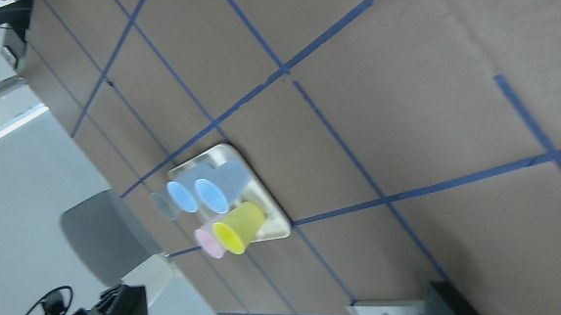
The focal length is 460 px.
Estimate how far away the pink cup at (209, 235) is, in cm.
99.9
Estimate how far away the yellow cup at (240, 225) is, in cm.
91.1
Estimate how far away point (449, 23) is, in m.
0.454
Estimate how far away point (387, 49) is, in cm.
51.6
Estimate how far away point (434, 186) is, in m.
0.580
